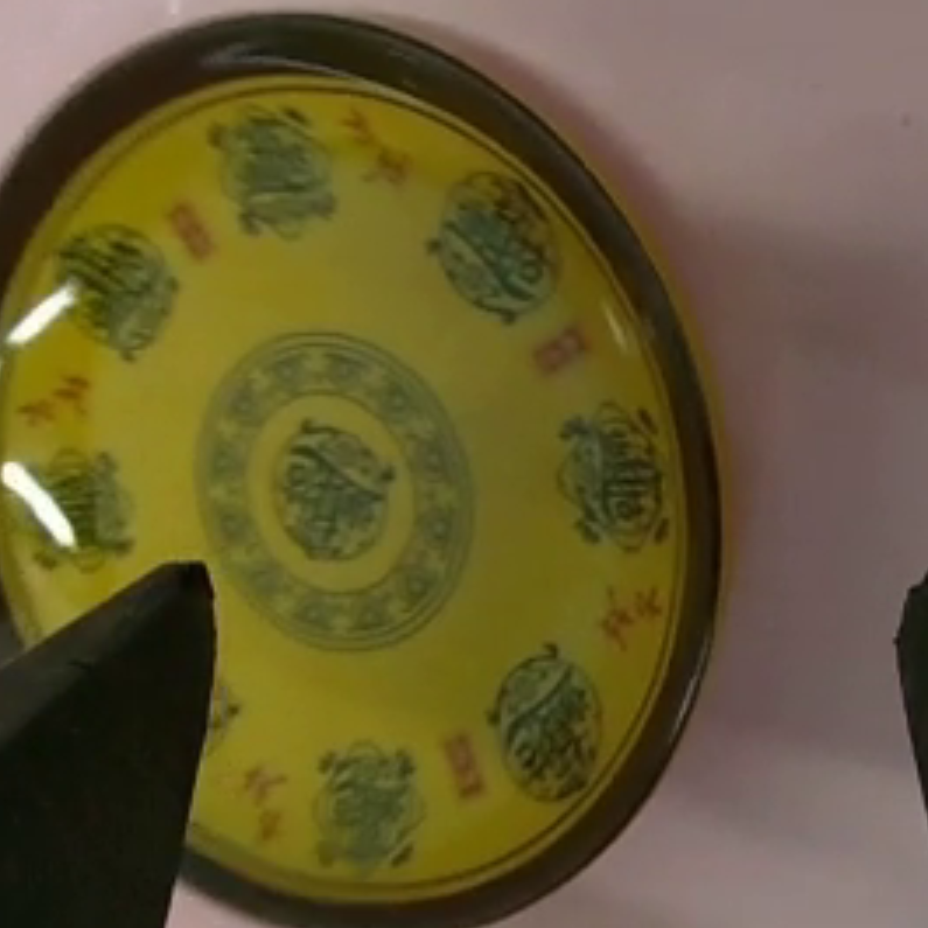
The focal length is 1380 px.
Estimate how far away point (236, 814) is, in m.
0.245
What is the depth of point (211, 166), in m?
0.231
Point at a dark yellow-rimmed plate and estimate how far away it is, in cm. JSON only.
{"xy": [313, 327], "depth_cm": 23.0}
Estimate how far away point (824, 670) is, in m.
0.215
